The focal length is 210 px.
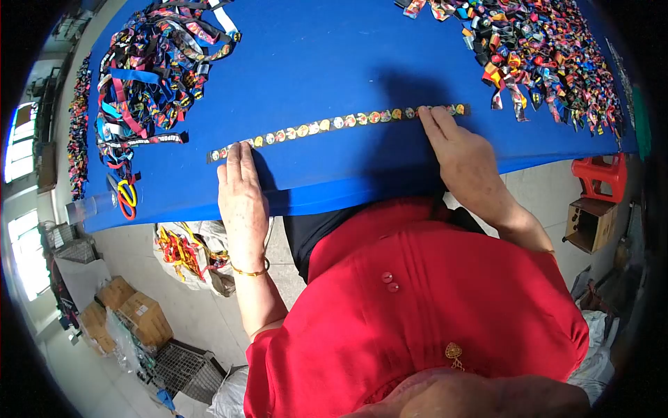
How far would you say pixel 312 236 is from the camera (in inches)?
16.85

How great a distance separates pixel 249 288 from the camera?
314mm

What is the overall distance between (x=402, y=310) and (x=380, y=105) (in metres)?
0.269

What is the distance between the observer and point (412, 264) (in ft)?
0.696

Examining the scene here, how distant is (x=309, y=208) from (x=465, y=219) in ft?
1.078

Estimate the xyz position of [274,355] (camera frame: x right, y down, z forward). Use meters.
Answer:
(-0.070, 0.185, 0.208)

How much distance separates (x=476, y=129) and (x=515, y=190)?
115.5cm

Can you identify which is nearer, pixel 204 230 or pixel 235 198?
pixel 235 198

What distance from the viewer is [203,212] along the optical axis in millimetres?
359

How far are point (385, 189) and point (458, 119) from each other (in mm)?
184

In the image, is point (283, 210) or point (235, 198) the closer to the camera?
point (235, 198)

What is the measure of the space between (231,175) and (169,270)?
1.360m

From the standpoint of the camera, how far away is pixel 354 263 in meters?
0.239

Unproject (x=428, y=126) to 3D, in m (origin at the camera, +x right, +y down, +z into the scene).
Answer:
(0.135, -0.108, 0.261)

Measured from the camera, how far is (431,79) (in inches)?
10.41

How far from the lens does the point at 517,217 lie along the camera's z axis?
0.707 feet

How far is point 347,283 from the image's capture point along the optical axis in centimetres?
22.5

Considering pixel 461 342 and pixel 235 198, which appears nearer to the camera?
pixel 461 342

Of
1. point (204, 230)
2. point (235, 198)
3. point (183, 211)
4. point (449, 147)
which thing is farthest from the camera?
point (204, 230)

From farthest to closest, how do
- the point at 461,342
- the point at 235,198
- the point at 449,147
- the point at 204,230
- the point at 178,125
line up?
1. the point at 204,230
2. the point at 178,125
3. the point at 235,198
4. the point at 449,147
5. the point at 461,342

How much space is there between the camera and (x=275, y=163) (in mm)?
322

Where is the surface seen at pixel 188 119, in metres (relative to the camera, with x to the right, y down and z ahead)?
(-0.276, -0.162, 0.320)

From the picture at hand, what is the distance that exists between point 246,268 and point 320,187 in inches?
7.35
